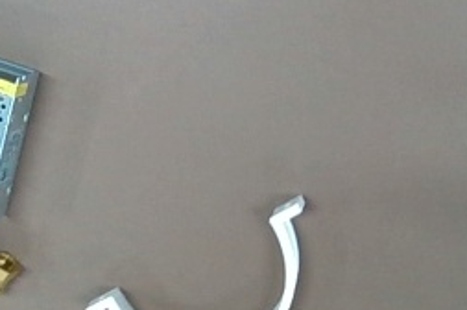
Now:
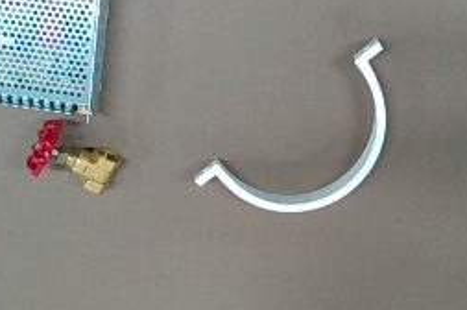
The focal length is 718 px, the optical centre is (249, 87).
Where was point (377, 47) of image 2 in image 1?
[299, 206]
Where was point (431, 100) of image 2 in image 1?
[352, 271]
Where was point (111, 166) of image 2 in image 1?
[4, 276]
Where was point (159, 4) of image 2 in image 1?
[81, 117]
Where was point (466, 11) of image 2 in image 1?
[403, 184]
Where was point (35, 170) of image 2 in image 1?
out of view
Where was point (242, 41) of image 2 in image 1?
[161, 171]
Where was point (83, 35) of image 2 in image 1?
out of view
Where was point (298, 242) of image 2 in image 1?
out of view
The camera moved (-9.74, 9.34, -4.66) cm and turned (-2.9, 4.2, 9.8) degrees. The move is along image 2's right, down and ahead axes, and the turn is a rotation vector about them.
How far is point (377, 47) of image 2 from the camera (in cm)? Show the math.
Same point in image 1: (299, 206)
Lens distortion: small
Without the rotation = (299, 206) rotated by (2.9, -4.2, -9.8) degrees = (263, 163)
Parallax in y = 163 - 47 = 116 px
Pixels from centre = 163 - 87 = 76 px
Depth = (focal length * move down - pixels from centre * move ahead) / parallax = (718 * 9.34 - 76 * (-4.66)) / 116 = (6706.12 - (-354.16)) / 116 = 7060.28 / 116 = 60.9 cm
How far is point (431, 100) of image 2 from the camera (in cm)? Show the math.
Same point in image 1: (352, 271)
Lens distortion: small
Without the rotation = (352, 271) rotated by (2.9, -4.2, -9.8) degrees = (324, 216)
Parallax in y = 216 - 100 = 116 px
Pixels from centre = 216 - 87 = 129 px
Depth = (focal length * move down - pixels from centre * move ahead) / parallax = (718 * 9.34 - 129 * (-4.66)) / 116 = (6706.12 - (-601.14)) / 116 = 7307.26 / 116 = 63.0 cm
